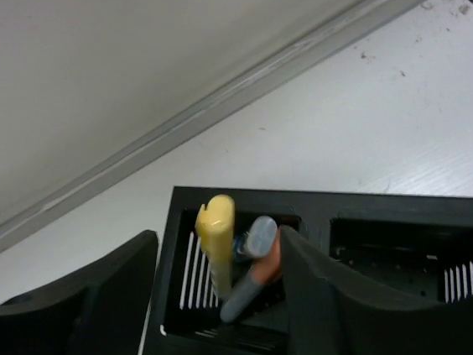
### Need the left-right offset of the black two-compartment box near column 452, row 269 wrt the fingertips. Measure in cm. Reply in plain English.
15.4 centimetres to the right, more or less.

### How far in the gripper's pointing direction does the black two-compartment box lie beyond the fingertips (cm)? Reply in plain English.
Roughly 2.0 centimetres.

